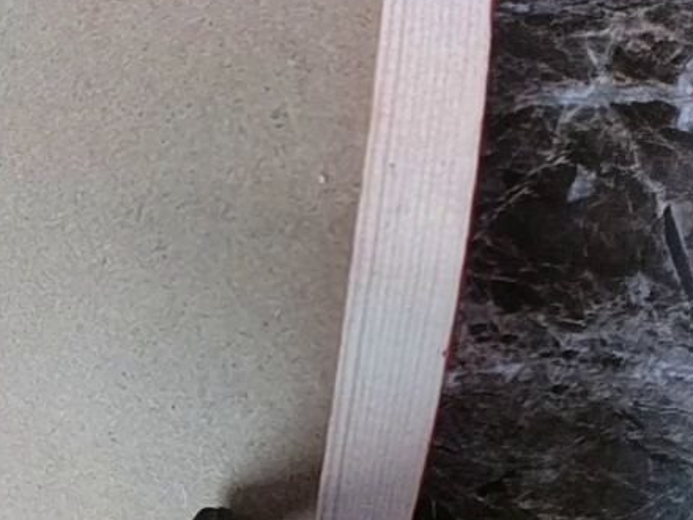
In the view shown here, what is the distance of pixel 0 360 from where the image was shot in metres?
0.12

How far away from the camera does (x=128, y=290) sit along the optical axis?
0.343ft

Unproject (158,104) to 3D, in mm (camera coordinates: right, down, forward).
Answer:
(-37, -31, 100)

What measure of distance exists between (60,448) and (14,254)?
48mm

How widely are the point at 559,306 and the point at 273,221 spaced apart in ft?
0.17

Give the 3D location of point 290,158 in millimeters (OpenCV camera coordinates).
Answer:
(-10, -18, 96)

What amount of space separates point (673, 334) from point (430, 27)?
67 millimetres

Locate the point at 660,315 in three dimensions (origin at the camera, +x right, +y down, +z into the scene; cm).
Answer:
(5.5, 1.0, 8.3)

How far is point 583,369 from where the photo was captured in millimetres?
88

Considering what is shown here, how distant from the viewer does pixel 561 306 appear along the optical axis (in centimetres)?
8.8

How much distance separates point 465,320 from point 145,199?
6.6 cm

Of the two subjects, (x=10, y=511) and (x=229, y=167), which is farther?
(x=10, y=511)

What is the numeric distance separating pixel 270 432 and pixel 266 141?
0.06 metres

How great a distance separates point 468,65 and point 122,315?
83 mm

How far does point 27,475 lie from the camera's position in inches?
4.62

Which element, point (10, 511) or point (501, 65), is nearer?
point (501, 65)

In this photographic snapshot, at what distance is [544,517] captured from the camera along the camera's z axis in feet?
0.30

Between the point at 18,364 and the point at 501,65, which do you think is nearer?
the point at 501,65

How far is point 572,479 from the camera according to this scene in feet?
0.29

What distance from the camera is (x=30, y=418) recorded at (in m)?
0.12

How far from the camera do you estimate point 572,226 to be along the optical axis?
86mm
